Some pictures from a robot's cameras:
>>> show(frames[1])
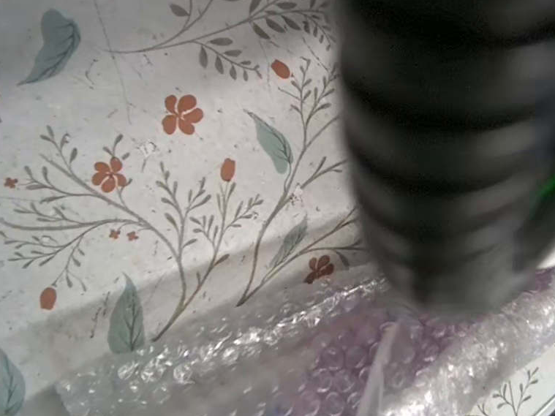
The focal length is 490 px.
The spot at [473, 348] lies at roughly 10.0 inches from the camera.
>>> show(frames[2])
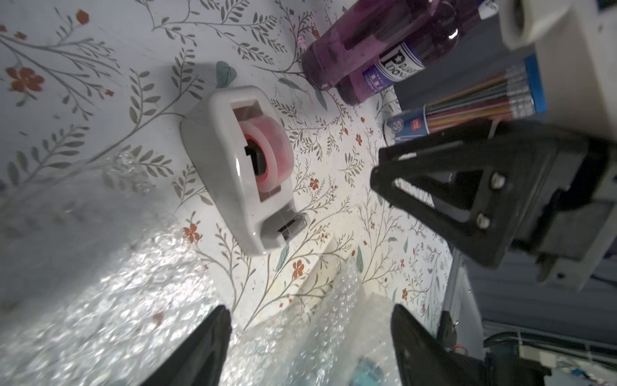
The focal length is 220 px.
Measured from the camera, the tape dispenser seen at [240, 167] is 5.6 inches away.
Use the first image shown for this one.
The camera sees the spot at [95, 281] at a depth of 8.6 inches.
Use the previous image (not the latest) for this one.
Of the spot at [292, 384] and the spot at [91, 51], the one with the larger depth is the spot at [292, 384].
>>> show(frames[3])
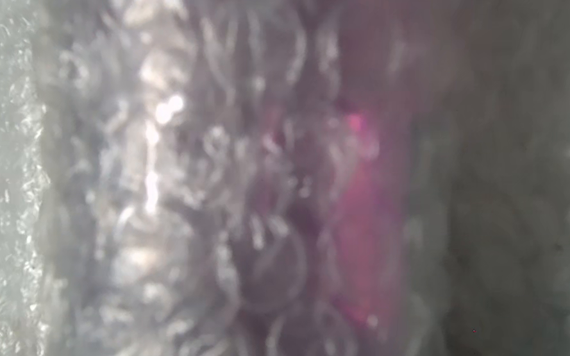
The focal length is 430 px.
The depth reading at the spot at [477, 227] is 3.8 inches.
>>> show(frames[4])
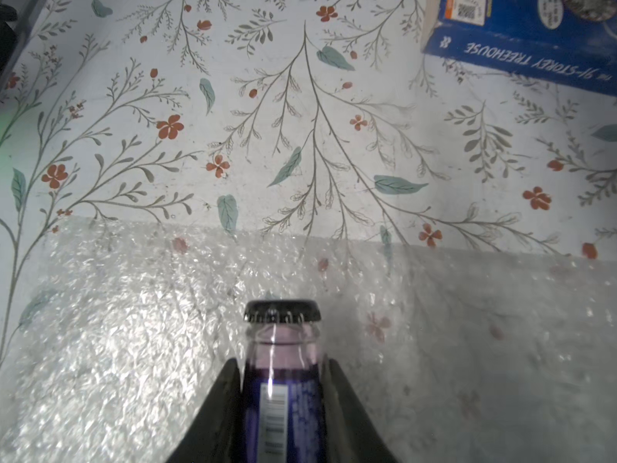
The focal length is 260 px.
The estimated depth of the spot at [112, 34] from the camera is 7.6 inches.
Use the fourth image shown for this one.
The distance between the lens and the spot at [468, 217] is 6.8 inches.
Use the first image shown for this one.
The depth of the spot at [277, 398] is 9.3 inches.
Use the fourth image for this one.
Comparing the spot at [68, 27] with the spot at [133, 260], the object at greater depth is the spot at [68, 27].
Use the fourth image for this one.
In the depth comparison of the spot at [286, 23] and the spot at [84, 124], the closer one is the spot at [84, 124].
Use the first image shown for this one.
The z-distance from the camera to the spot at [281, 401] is 9.3 inches.
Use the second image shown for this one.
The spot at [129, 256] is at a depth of 5.1 inches.
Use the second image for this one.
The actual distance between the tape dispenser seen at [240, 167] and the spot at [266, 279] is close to 3.9 inches.
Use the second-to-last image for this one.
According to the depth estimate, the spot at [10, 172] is 5.6 inches from the camera.
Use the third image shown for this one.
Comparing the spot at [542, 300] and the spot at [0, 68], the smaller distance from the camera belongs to the spot at [542, 300].
